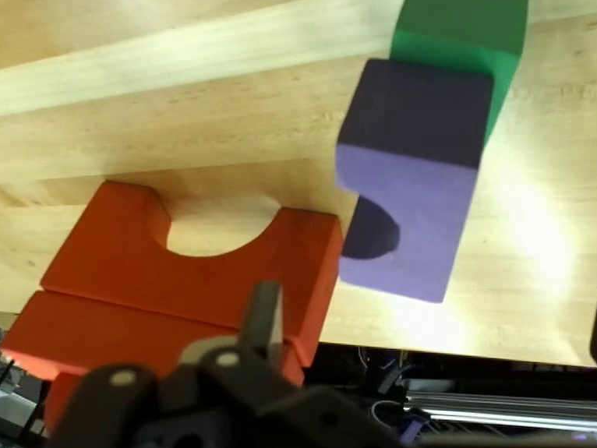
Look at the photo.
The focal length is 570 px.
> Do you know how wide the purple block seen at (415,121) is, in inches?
About 1.4in across.
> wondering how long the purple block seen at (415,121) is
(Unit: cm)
I'd guess 7.5cm.
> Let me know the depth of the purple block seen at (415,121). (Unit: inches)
The purple block seen at (415,121) sits about 6.0in away.
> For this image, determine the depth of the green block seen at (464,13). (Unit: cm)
Depth: 16.8cm.
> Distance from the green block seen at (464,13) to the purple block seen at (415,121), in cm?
Looks like 4.2cm.
